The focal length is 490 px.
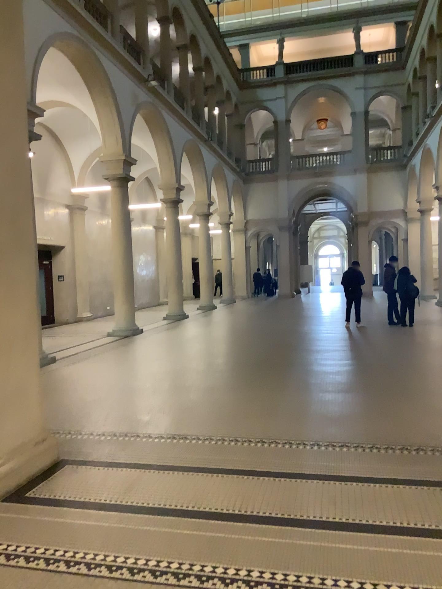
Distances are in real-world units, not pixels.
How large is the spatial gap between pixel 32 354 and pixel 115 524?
1623 millimetres

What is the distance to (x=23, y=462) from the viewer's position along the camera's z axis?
12.3 feet

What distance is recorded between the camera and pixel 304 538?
279 centimetres

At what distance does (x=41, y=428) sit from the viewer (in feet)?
13.7

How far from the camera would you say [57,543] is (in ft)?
9.30

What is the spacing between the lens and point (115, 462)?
13.2 feet

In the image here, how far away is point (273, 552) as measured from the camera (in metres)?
2.67

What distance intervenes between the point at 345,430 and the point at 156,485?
1.88 m

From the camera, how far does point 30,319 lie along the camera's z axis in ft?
13.1

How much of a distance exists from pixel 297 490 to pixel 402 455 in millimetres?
1076

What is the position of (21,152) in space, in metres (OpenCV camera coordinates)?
(-1.63, -1.11, 3.99)

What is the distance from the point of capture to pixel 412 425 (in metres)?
4.50

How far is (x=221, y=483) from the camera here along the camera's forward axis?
3.59 m

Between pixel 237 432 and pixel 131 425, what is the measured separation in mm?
1062

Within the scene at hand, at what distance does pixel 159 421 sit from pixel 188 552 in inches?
88.1

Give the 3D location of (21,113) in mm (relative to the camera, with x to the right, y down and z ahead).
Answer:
(-1640, -1444, 4016)

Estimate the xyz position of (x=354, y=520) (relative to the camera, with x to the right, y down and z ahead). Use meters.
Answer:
(0.82, 1.42, 2.99)
